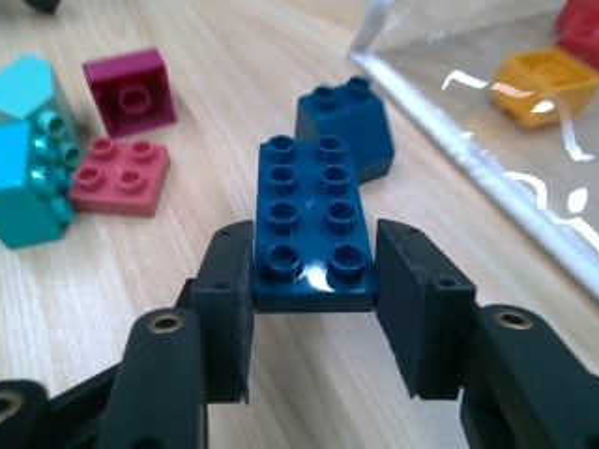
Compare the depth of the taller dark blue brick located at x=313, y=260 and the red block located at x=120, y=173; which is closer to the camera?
taller dark blue brick
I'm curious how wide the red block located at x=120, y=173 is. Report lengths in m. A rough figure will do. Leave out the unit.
0.03
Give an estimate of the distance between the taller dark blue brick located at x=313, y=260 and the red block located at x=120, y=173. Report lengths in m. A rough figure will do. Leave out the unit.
0.09
